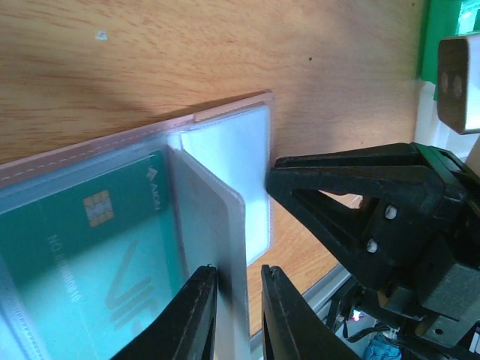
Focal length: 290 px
Assume the gripper stays where it is. Does the teal-green card need to move right to align with it?
[a] Yes [b] No
Answer: a
To be centred horizontally in the shot, must the card holder at (103, 238) move to the right or to the left?
[a] left [b] right
Answer: b
